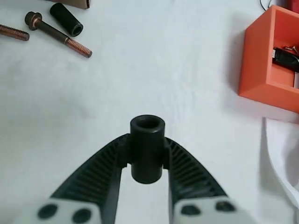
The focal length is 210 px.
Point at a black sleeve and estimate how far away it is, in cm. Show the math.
Pixel: (147, 148)
Opposite edges: (148, 114), (148, 183)
Size in the image = 183 - 114 = 69 px
Real size: about 4.4 cm
Depth = focal length * real size / size in the image = 210 * 4.4 / 69 = 13.4 cm
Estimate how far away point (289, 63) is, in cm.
27.9
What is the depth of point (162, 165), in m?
0.14
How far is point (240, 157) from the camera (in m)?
0.25
